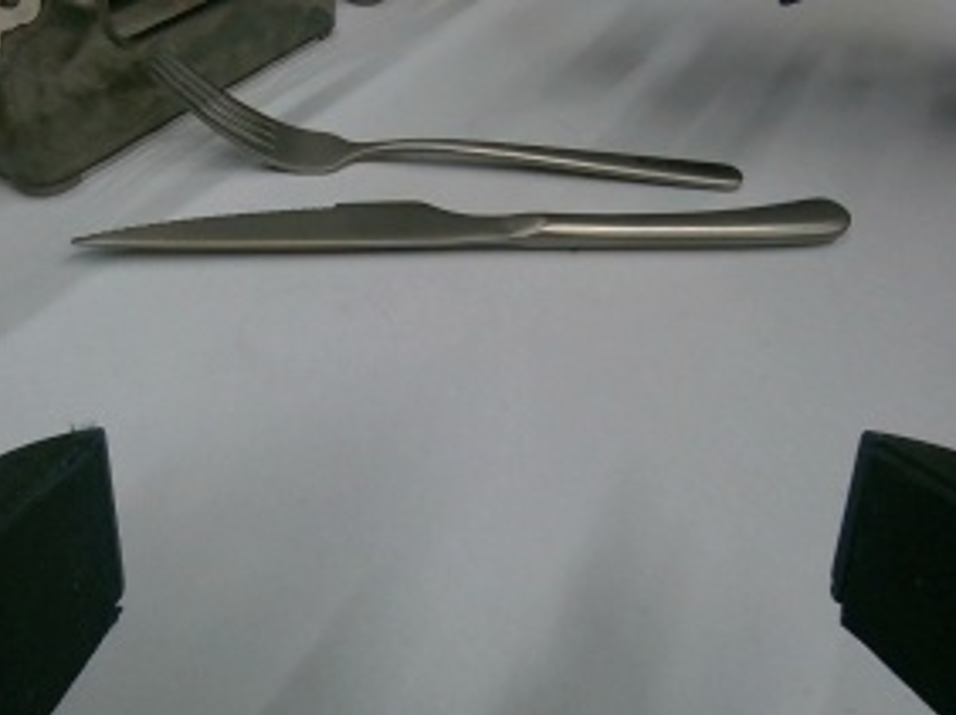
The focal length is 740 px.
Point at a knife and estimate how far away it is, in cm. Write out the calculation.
Pixel: (354, 228)
Opposite edges: (106, 231), (848, 221)
Size in the image = √((848 - 106)² + (231 - 221)²) = 742 px
Physical size ≈ 22.6 cm
Distance = focal length · physical size / size in the image = 740 · 22.6 / 742 = 22.5 cm
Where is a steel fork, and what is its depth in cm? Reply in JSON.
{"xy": [296, 150], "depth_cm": 23.4}
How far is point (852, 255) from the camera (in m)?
0.236
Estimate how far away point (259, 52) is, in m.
0.259
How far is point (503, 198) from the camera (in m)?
0.235
